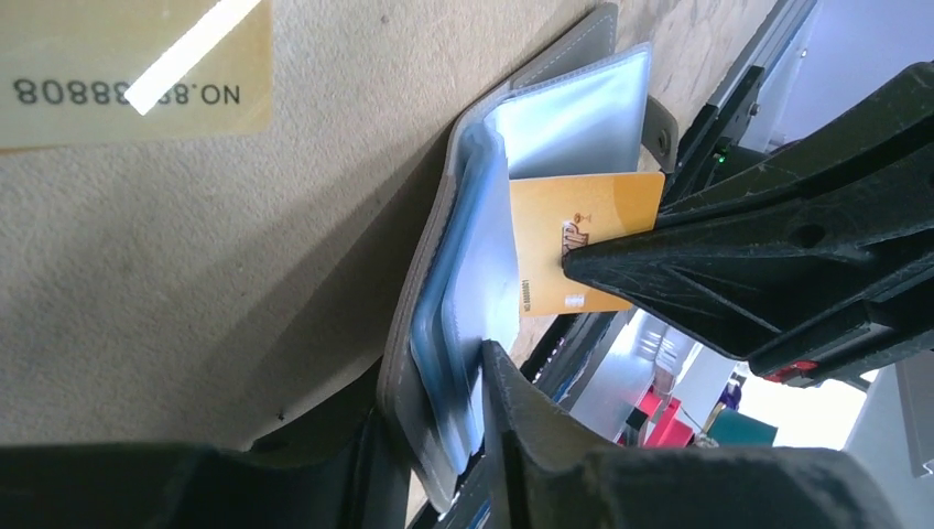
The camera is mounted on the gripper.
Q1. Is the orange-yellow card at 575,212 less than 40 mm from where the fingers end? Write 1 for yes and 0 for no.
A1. 0

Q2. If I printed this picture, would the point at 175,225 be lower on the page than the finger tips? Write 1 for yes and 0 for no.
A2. 0

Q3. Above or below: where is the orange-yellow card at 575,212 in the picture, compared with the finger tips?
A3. above

